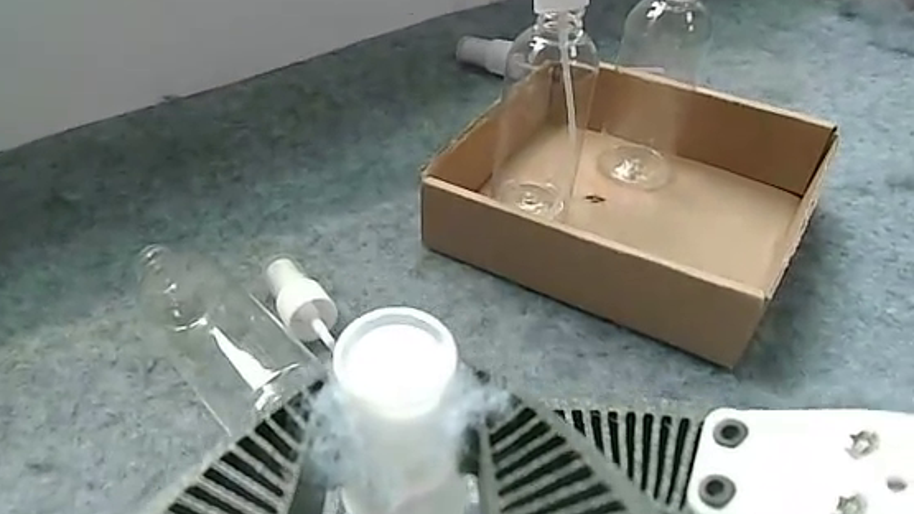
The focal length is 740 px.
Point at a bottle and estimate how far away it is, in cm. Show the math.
Location: (531, 180)
Opposite edges: (509, 50), (598, 66)
Size in pixels = √((598 − 509)² + (66 − 50)²) = 90 px
True size ≈ 4.1 cm
Distance from the camera = focal length × true size / size in pixels = 740 × 4.1 / 90 = 33.7 cm
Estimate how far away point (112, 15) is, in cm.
42.9
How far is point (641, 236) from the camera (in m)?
0.370
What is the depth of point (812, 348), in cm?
31.8
